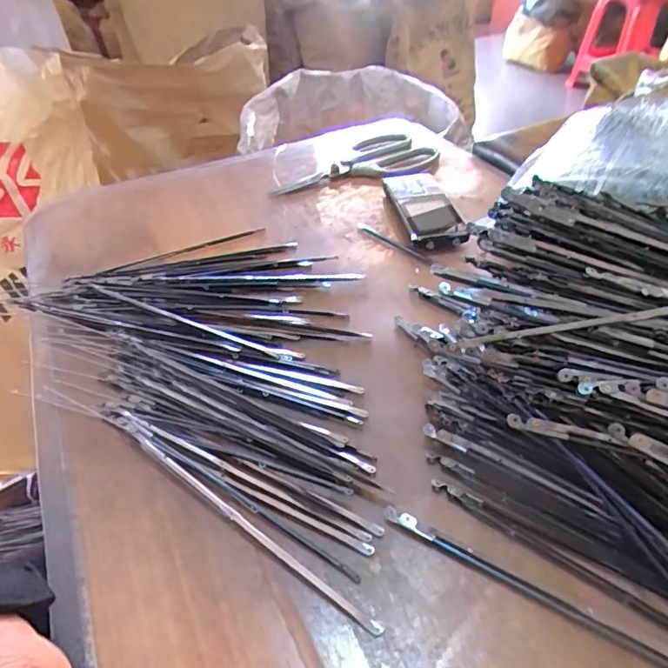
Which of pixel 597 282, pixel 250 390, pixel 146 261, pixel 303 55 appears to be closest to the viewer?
pixel 597 282

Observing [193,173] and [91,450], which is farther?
[193,173]

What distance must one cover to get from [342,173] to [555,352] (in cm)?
37.4

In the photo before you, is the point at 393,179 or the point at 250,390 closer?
the point at 250,390

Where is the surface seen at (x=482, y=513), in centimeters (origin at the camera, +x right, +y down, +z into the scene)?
(7.7, 9.3, 26.8)

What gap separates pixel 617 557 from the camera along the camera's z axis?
0.245 m

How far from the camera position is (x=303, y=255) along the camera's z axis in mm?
459

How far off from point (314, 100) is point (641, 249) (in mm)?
756

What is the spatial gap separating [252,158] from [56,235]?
23.5 cm

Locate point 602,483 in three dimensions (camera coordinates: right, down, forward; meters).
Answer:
(0.133, 0.074, 0.254)

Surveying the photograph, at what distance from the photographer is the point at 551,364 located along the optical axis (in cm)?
26.5

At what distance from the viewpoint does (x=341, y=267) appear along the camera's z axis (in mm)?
441

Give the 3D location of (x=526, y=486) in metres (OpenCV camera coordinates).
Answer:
(0.102, 0.081, 0.272)

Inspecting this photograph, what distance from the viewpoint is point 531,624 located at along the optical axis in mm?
230

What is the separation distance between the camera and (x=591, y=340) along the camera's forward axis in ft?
0.848

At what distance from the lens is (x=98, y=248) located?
1.609 ft

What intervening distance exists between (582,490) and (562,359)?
0.067 meters

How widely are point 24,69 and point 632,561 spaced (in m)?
0.974

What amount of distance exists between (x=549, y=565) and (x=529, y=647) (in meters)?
0.039

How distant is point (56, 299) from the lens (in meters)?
0.417

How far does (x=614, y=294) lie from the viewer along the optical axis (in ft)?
0.937

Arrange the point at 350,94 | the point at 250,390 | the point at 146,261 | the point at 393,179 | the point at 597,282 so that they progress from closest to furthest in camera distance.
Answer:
the point at 597,282, the point at 250,390, the point at 146,261, the point at 393,179, the point at 350,94

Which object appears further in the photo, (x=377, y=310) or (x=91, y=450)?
(x=377, y=310)
